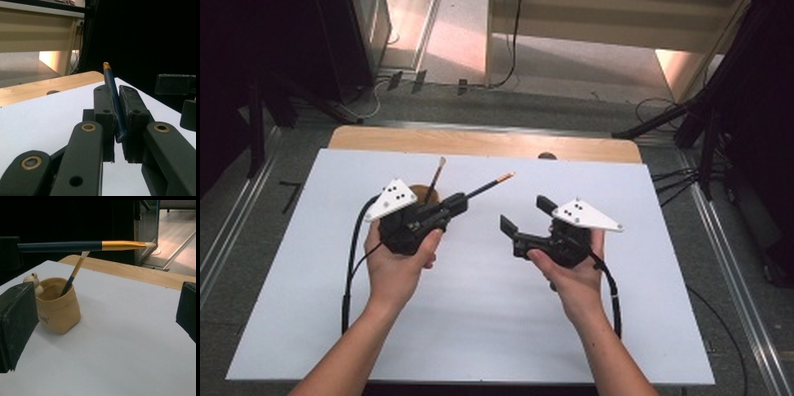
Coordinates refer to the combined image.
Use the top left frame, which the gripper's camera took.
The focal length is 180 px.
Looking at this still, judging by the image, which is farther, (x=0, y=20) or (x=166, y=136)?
(x=0, y=20)

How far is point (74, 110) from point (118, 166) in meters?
0.16

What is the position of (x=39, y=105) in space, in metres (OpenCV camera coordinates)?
(-0.129, 0.017, 0.391)

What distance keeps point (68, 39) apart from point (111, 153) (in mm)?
1872

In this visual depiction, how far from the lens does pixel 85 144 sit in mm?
64

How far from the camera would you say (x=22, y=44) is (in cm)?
152.7

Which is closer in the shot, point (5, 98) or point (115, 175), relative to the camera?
point (115, 175)

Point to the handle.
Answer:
(116, 103)

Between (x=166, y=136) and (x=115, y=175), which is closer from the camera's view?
(x=166, y=136)

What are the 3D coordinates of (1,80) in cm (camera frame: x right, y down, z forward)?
(-94.6, -17.3, 172.9)

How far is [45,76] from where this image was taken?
6.561 ft

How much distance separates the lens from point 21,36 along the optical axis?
1.48 meters

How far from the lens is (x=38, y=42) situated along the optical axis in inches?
63.62

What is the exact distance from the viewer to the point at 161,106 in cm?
52.2

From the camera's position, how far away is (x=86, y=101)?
45.1 centimetres

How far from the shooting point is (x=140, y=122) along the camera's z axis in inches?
3.20

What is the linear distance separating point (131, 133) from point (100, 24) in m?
1.47

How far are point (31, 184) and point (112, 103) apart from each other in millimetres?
54
